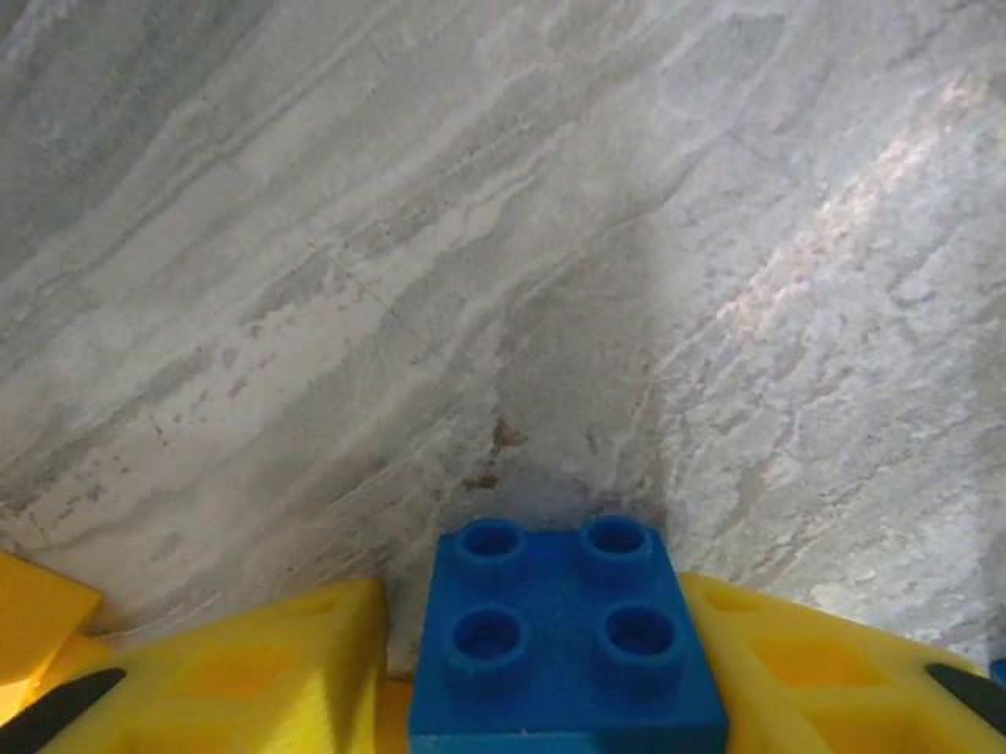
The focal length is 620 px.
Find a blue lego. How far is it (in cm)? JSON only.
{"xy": [558, 643], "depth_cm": 7.1}
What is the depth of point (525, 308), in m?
0.075
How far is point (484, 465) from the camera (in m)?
0.084
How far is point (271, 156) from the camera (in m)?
0.069
